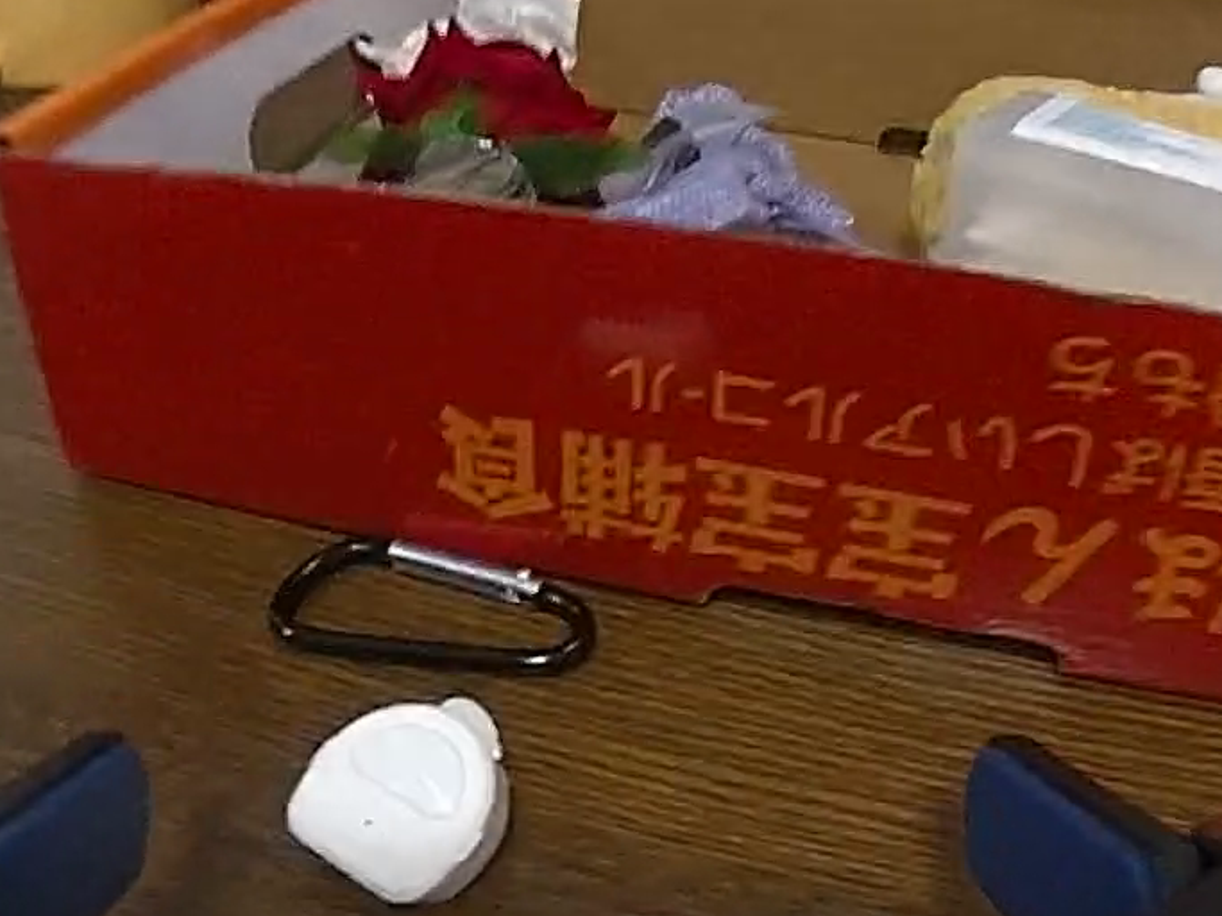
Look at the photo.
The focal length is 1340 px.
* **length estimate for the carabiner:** 6 cm.
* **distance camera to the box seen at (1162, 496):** 18 cm.
